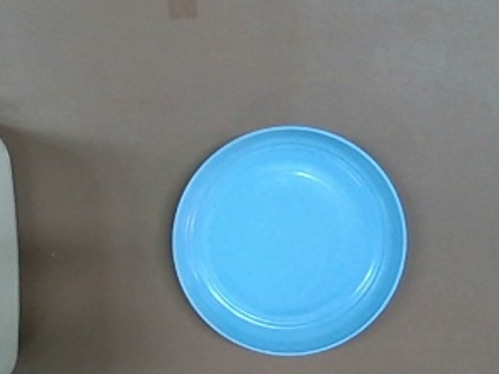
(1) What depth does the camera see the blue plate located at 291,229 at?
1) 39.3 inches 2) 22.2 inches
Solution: 2) 22.2 inches
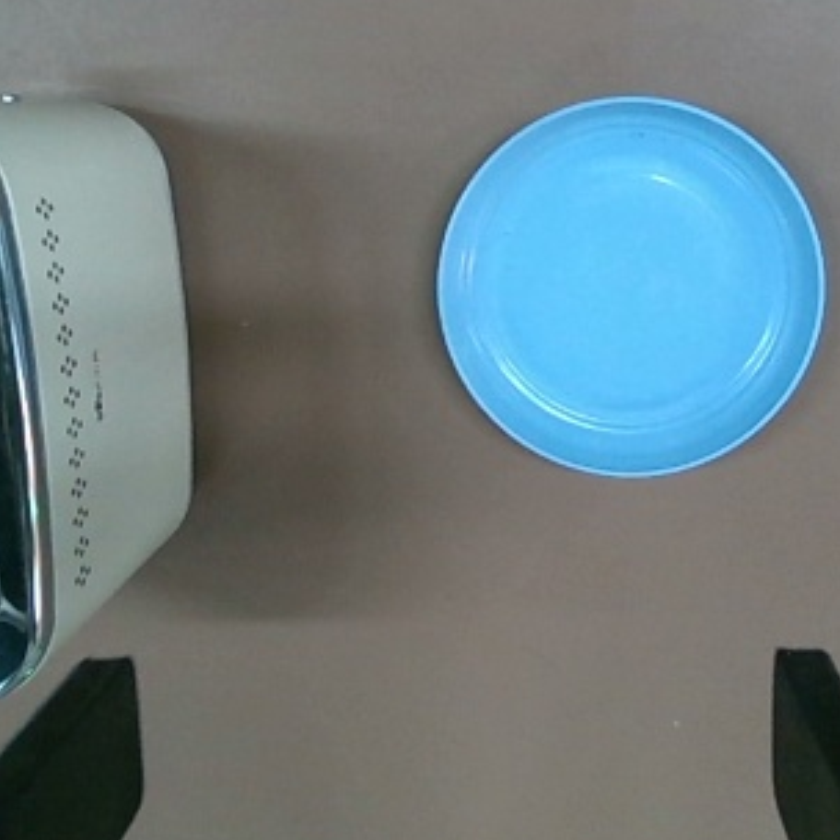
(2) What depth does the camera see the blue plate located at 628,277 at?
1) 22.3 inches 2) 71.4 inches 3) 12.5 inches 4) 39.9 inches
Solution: 1) 22.3 inches
